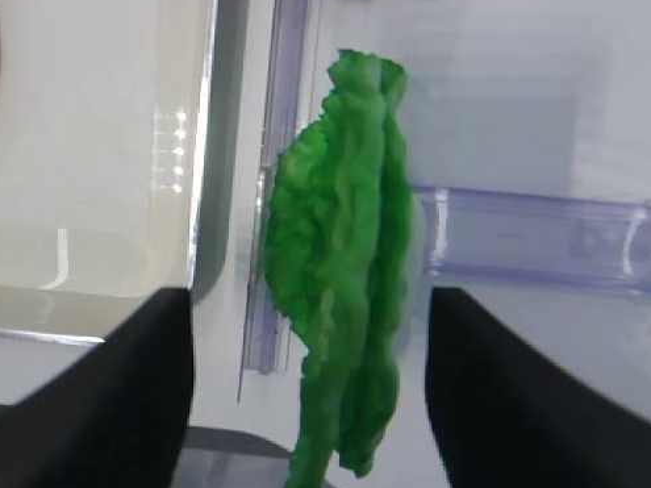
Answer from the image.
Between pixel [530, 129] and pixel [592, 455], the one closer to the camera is pixel [592, 455].
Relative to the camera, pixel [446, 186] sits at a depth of two hundred forty-one millimetres.
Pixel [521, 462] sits seventy-eight millimetres from the camera.
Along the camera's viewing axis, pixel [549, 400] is eighty-two millimetres out.
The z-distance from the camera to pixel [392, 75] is one hundred sixty-three millimetres.
